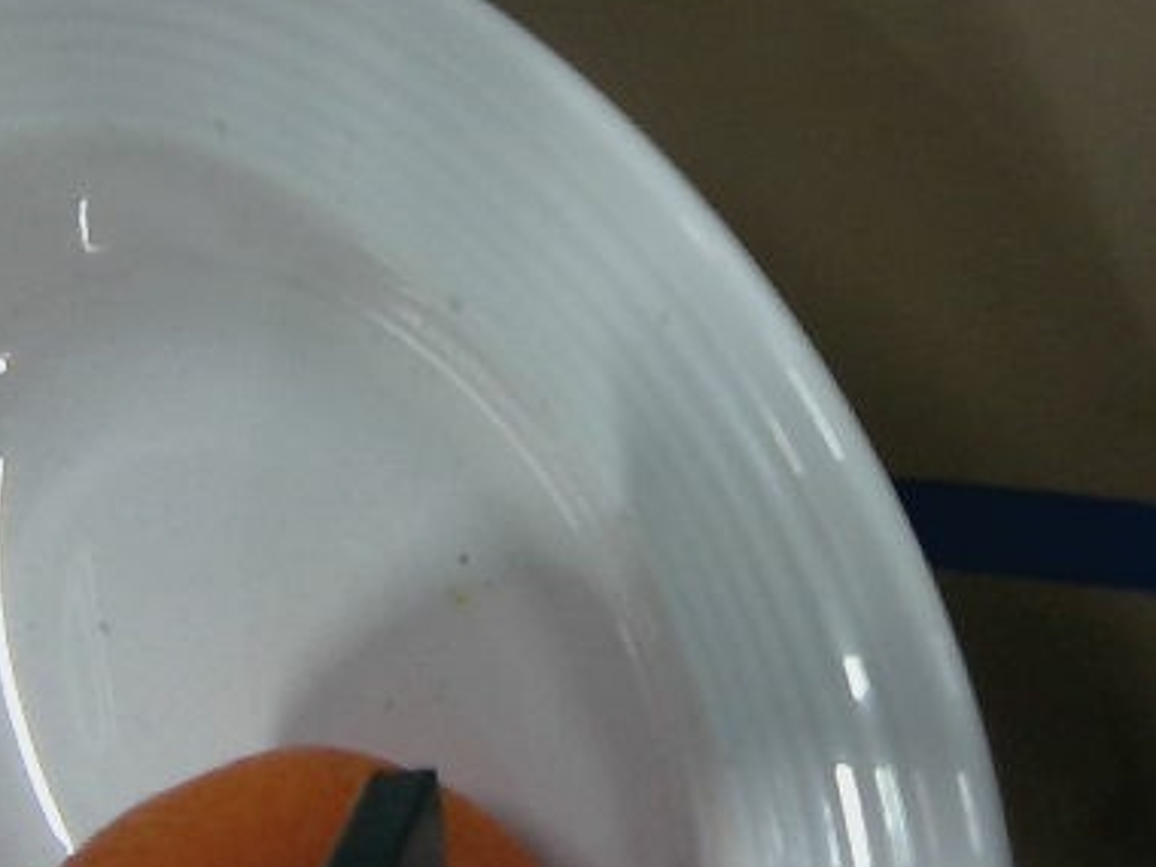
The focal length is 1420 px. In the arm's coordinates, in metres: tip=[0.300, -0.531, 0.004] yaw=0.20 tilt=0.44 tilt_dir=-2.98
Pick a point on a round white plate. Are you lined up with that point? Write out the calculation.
Round white plate: at (235, 363)
Where the gripper would land: (810, 810)
Offset right in the image ≈ -0.075 m
Offset up in the image ≈ 0.050 m
Image right, in the arm's axes = (cos(yaw), sin(yaw)) = (cos(0.20), sin(0.20)) = (0.980, 0.199)
Image up, in the arm's axes = (-sin(yaw), cos(yaw)) = (-0.199, 0.980)
Move = offset right * image right + offset up * image up = -0.075 * (0.980, 0.199) + 0.050 * (-0.199, 0.980) = (-0.083, 0.034) m
New position = tip + move = (0.300, -0.531) + (-0.083, 0.034) = (0.217, -0.497) m
Distance to move = sqrt((-0.083)^2 + 0.034^2) = 0.090 m
Lined up (within 0.02 m)? 0.090 >= 0.02, so no
